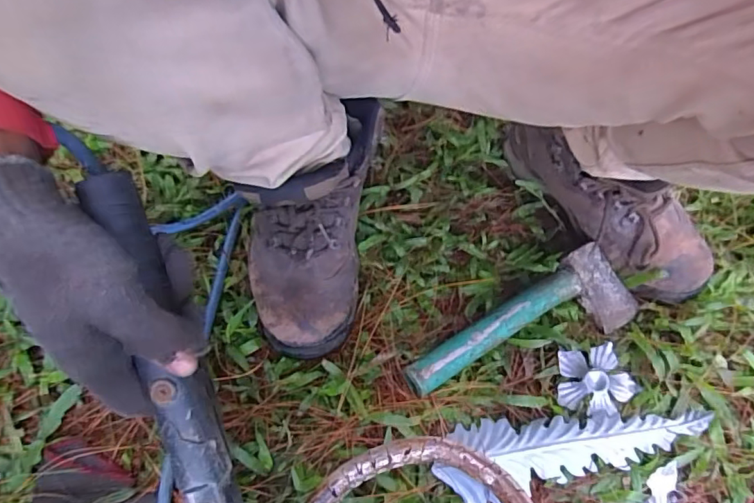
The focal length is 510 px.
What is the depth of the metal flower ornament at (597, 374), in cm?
51.7
